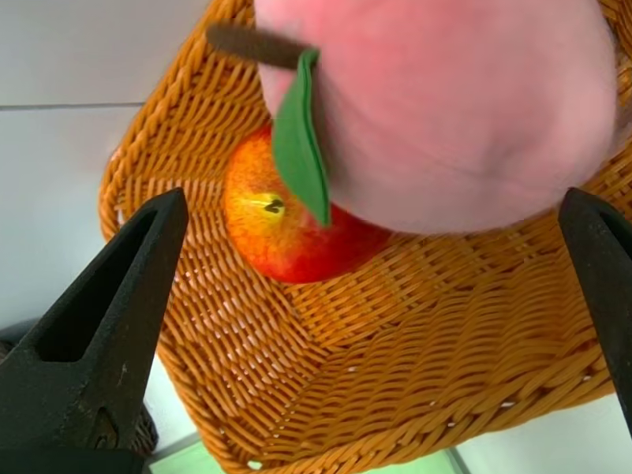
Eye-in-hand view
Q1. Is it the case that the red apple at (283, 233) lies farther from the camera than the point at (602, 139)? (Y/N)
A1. Y.

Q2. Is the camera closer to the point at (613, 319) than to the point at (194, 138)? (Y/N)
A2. Y.

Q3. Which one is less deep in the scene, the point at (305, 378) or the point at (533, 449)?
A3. The point at (533, 449).

